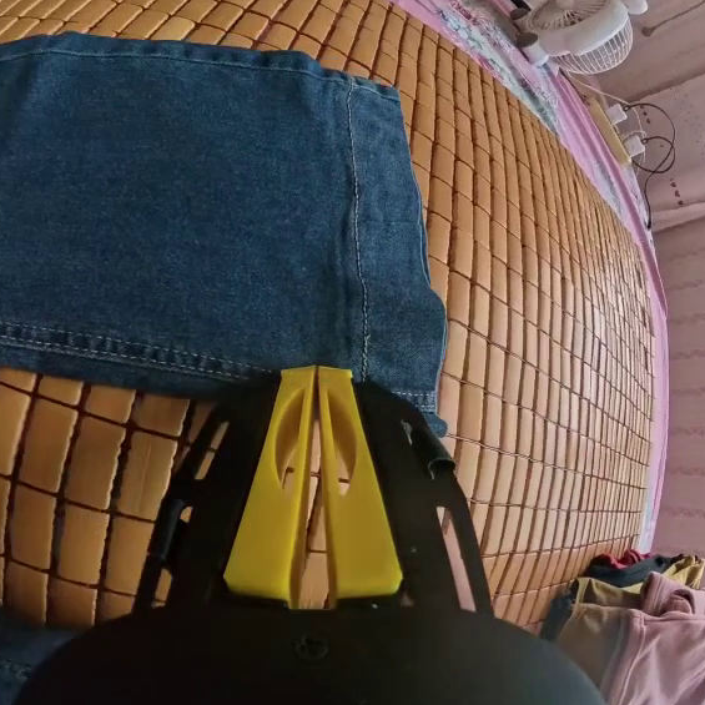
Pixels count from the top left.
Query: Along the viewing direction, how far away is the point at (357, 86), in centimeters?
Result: The depth is 22 cm.
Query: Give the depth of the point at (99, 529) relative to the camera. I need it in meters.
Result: Roughly 0.11 m.
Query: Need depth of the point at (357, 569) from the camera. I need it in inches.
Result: Around 2 in.
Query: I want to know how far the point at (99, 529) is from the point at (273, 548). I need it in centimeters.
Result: Around 11 cm, point to point.
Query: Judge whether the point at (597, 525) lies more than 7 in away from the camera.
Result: yes
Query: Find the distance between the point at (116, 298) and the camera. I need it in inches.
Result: 5 in, roughly.
